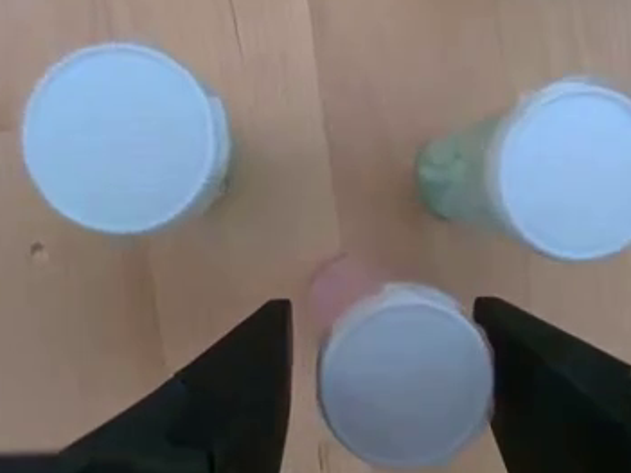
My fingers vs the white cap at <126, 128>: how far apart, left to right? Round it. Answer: 0.04 m left
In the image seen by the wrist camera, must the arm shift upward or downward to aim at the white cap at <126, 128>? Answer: Up
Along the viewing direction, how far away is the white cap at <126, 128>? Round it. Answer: 0.08 m
